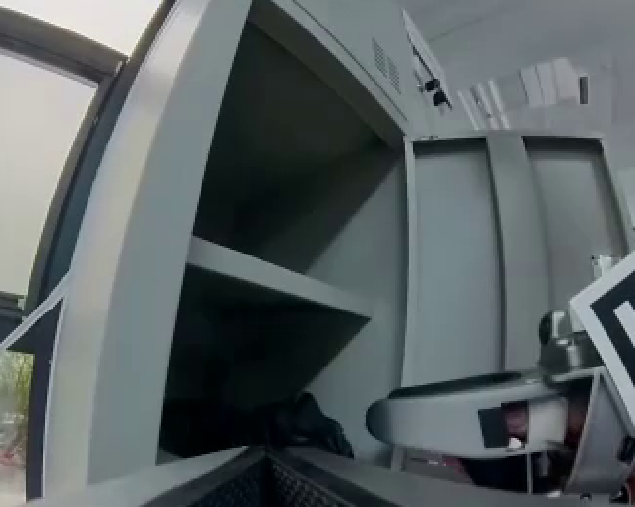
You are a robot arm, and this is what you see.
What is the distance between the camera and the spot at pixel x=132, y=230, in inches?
4.3 in
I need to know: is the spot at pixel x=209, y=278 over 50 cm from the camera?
No
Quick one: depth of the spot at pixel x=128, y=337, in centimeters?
9.9 cm
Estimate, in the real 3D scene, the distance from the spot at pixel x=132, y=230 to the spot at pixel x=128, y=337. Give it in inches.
1.8 in
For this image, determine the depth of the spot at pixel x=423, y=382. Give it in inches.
11.3 in
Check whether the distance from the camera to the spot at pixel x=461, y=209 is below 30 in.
Yes
